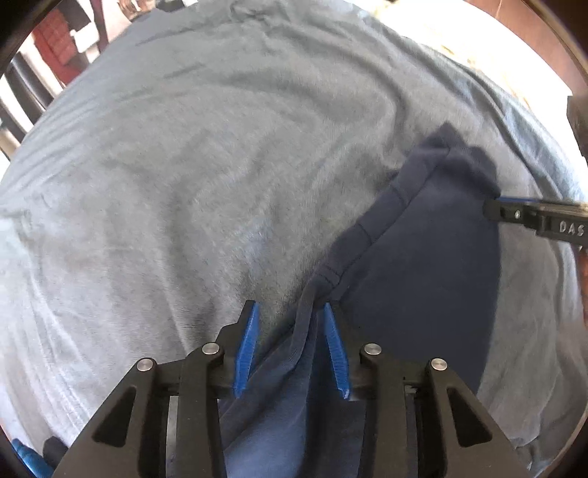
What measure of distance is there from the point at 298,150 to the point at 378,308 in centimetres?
13.0

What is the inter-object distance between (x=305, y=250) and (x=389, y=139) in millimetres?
123

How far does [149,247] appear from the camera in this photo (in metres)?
0.145

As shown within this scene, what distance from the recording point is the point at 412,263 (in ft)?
0.418

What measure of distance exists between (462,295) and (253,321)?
0.137 meters

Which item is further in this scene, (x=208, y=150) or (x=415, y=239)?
(x=208, y=150)

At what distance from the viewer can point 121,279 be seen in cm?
13.9

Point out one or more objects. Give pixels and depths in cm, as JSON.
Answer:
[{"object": "grey-blue sheet", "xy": [206, 177], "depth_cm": 16.3}]

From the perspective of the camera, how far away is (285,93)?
192mm

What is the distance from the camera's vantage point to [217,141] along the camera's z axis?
0.577ft

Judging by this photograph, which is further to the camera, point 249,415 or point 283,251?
point 283,251

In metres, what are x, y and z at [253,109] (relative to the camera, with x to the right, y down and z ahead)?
(-0.037, -0.137, 0.188)

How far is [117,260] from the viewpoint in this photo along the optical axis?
14.3cm

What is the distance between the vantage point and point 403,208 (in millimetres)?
134

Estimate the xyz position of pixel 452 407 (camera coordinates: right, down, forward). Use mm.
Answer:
(53, 51, 46)

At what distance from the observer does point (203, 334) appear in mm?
126

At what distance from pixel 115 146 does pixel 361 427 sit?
1.140 ft

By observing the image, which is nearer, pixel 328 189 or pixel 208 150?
pixel 328 189
